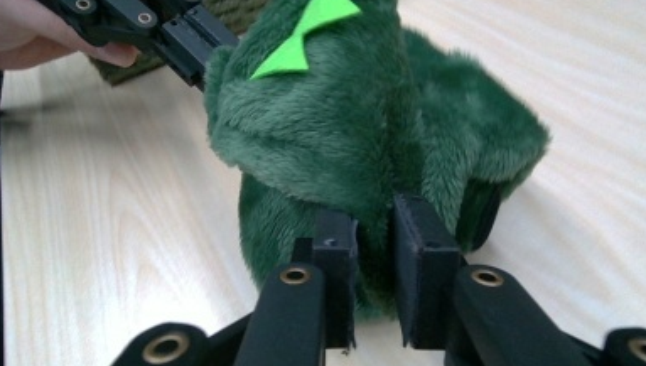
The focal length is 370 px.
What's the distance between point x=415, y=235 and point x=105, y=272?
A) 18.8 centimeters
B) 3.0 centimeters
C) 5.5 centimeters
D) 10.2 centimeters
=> A
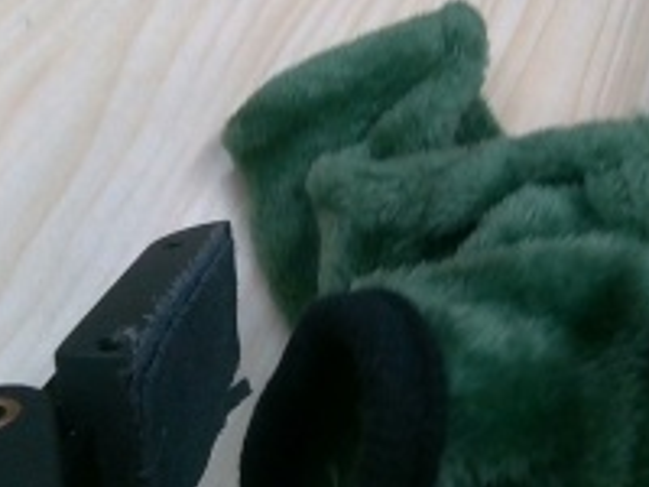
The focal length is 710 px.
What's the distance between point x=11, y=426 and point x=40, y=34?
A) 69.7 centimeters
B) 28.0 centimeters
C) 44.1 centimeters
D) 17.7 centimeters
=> D
